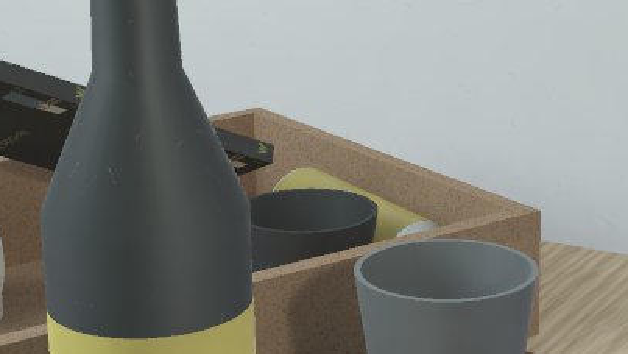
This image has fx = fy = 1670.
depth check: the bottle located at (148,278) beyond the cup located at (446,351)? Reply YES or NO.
NO
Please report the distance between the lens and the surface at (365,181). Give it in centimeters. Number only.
106.5
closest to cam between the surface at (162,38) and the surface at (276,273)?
surface at (162,38)
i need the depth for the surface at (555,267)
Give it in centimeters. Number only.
107.4
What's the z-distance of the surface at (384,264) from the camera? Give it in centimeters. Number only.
82.2
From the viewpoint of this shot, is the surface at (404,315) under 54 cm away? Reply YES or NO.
NO
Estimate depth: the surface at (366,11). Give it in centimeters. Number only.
129.7
